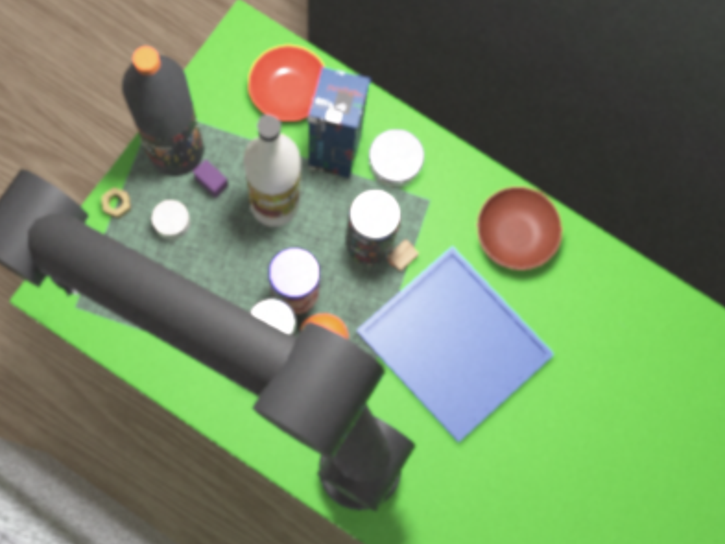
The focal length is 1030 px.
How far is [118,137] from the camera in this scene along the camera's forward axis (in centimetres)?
241.6

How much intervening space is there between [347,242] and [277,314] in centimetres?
18.0

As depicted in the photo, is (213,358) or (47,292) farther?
(47,292)

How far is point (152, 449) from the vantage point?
2239 millimetres

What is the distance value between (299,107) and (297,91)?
0.092ft

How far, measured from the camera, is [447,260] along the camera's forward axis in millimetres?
1578

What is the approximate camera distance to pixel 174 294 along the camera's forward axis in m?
1.039

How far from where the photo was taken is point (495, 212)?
1595 mm

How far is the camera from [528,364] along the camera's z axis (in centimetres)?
154.5

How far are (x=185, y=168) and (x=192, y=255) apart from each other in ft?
0.432

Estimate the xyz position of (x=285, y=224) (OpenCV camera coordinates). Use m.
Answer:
(-0.119, -0.073, 1.580)

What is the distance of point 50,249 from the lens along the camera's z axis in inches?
43.39

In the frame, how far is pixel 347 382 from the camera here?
0.957m

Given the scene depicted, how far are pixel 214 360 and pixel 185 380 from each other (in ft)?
1.709

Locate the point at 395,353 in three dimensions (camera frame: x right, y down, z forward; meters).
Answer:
(0.050, 0.121, 1.537)
